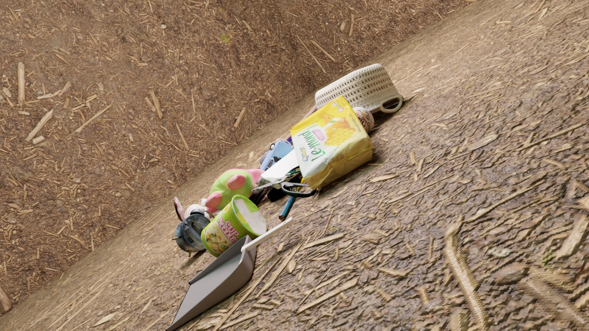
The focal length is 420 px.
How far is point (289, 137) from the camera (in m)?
1.34
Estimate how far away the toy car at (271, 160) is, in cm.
119.7
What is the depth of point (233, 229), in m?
0.80
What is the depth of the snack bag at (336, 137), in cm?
94.3
